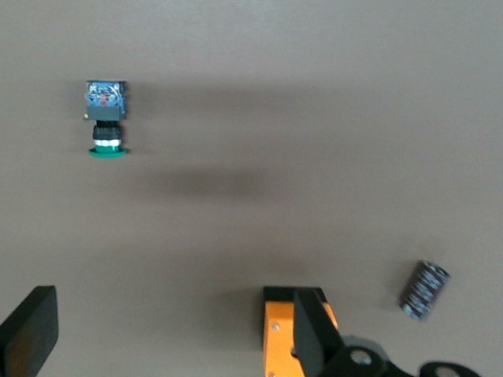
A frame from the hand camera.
the small dark cylinder major axis length (inches) ... 3
sensor-to-small dark cylinder distance (inches) ... 18
